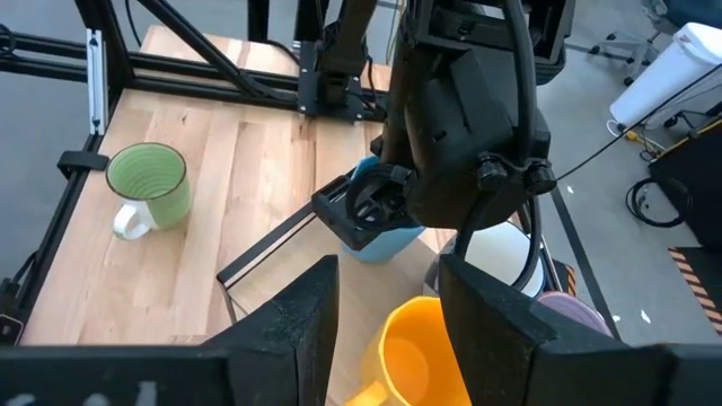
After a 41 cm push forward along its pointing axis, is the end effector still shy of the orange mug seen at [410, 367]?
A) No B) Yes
A) No

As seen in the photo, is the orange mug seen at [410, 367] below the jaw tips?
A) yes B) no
A) yes

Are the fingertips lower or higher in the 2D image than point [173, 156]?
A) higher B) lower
B) lower

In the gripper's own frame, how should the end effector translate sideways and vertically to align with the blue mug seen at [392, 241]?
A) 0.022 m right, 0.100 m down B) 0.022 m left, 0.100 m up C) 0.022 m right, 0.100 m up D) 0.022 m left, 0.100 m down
A) 0.022 m right, 0.100 m down

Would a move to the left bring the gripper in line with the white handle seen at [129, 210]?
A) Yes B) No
A) Yes

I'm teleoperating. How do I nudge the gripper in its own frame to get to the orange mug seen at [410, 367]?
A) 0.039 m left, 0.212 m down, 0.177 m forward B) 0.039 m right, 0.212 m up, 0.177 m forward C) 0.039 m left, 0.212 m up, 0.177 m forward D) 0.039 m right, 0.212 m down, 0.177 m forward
D) 0.039 m right, 0.212 m down, 0.177 m forward

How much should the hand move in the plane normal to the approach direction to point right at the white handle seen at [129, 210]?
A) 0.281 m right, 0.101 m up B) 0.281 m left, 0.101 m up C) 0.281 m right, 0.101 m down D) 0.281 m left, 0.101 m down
D) 0.281 m left, 0.101 m down

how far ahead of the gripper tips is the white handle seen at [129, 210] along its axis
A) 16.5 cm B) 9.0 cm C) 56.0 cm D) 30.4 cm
D) 30.4 cm

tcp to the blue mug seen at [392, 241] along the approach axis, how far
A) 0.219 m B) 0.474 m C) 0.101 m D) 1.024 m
A) 0.219 m

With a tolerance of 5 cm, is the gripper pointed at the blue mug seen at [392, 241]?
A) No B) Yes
A) No

